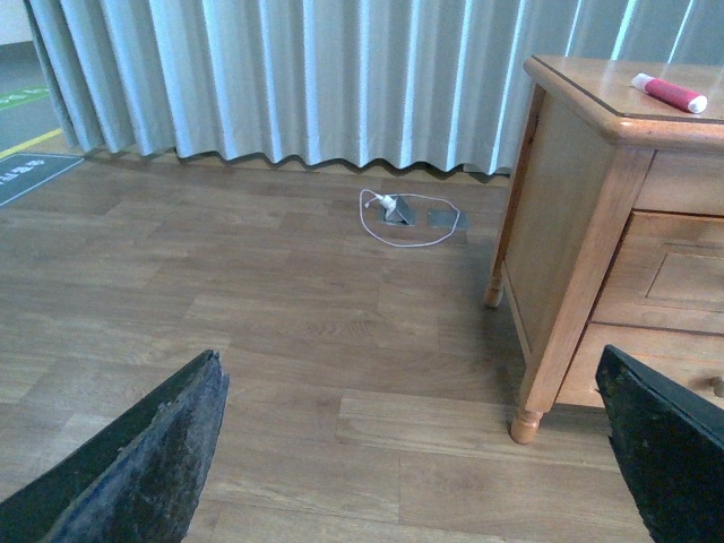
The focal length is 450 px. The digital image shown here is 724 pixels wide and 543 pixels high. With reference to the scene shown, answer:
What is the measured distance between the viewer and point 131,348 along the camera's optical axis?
88.4 cm

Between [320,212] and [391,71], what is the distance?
53.3 cm

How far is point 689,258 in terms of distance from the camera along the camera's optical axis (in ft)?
1.626

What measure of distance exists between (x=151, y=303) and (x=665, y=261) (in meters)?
0.953

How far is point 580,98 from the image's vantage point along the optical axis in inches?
19.42

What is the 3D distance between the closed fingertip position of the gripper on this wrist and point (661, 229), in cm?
49.4

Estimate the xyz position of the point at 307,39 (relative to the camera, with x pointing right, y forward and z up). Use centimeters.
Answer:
(-17.2, 140.9, 75.0)

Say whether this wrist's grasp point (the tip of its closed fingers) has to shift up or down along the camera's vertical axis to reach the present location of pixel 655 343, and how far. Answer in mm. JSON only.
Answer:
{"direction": "down", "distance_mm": 64}

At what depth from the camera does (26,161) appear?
166.3 cm

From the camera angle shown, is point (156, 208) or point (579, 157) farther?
point (156, 208)

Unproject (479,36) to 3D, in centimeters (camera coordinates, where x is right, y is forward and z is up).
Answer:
(37.0, 141.5, 76.2)

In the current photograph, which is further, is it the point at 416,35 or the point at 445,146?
the point at 445,146

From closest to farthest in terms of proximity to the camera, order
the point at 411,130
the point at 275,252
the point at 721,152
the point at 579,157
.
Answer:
the point at 721,152 → the point at 579,157 → the point at 275,252 → the point at 411,130

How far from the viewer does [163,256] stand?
1.155 meters

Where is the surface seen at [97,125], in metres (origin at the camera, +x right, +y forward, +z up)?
(-1.002, 1.697, 0.581)

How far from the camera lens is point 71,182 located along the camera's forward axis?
151.4 cm

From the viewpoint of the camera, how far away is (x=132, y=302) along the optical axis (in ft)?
3.283

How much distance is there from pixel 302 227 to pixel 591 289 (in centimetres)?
91.6

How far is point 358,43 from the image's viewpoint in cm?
141.0

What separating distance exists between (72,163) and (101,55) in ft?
1.316

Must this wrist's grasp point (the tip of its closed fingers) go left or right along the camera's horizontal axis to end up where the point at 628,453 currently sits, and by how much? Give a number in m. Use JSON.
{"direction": "right", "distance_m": 0.042}

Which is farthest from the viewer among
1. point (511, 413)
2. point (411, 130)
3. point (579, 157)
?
point (411, 130)

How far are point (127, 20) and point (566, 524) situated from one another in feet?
5.834

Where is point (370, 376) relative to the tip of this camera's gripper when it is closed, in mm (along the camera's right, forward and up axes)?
(6, 743, -165)

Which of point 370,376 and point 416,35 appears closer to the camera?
point 370,376

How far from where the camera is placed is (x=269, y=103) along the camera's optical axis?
1.533 metres

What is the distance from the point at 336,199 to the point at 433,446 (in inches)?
37.17
